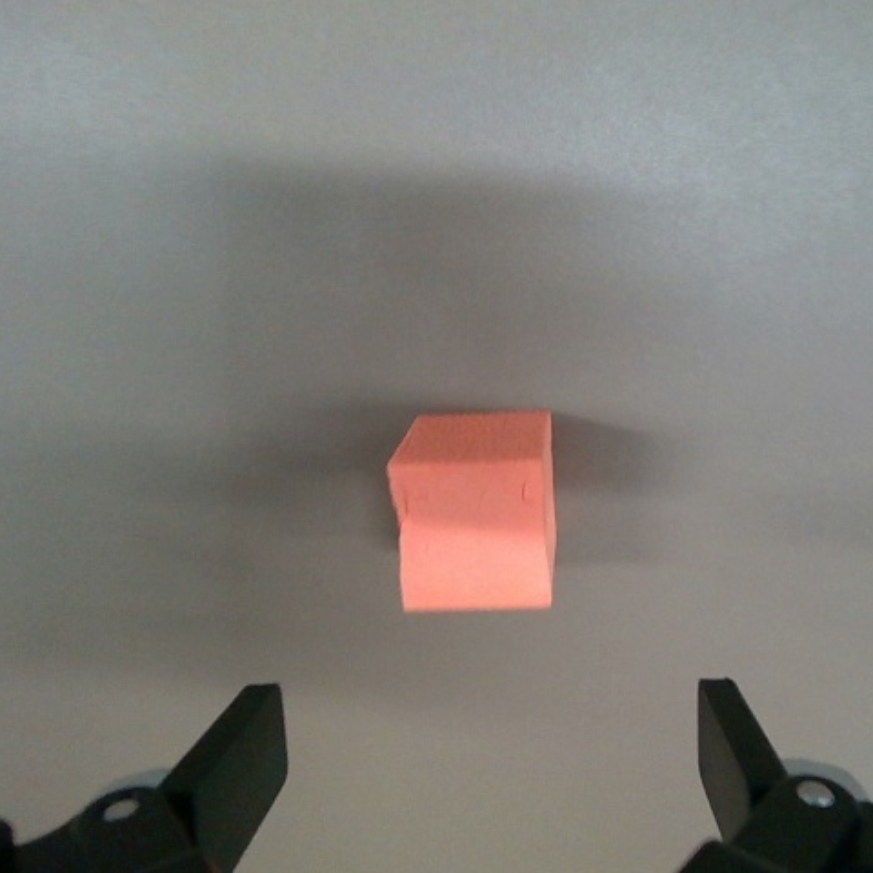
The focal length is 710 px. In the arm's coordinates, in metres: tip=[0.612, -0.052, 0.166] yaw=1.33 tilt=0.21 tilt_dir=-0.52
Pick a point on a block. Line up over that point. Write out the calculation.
Block: pixel (475, 511)
Going straight down, the gripper lands at: (524, 506)
Error right in the picture ~ -0.019 m
Error up in the picture ~ -0.003 m
Picture right, in the arm's axes = (cos(yaw), sin(yaw)) = (cos(1.33), sin(1.33)) = (0.238, 0.971)
Picture up, in the arm's axes = (-sin(yaw), cos(yaw)) = (-0.971, 0.238)
Move = error right * picture right + error up * picture up = -0.019 * (0.238, 0.971) + (-0.003) * (-0.971, 0.238) = (-0.002, -0.019) m
Target = tip + move = (0.612, -0.052) + (-0.002, -0.019) = (0.610, -0.071) m
Distance to move = sqrt((-0.002)**2 + (-0.019)**2) = 0.019 m
Lined up before moving (within 0.02 m)? 0.019 < 0.02, so yes
